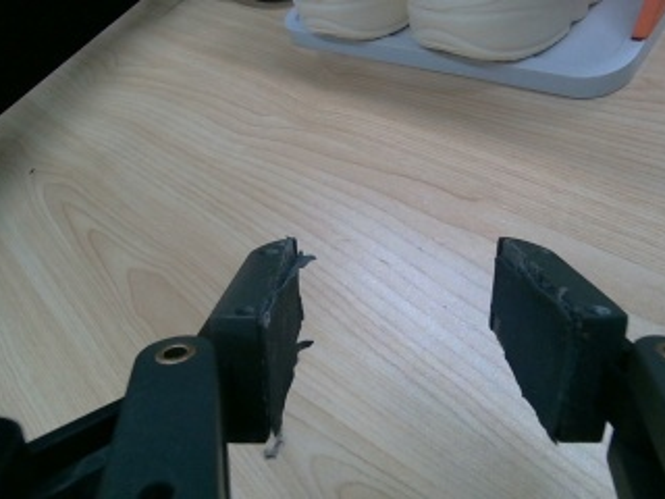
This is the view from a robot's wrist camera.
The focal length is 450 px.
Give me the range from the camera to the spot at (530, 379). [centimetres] roughly 8.4 cm
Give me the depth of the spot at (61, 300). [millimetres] roughly 274 mm
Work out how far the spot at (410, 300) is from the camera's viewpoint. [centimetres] roughly 18.9 cm
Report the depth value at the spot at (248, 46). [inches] roughly 14.1 in
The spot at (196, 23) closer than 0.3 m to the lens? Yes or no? no
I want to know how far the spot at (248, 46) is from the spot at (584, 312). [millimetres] roughly 353 mm
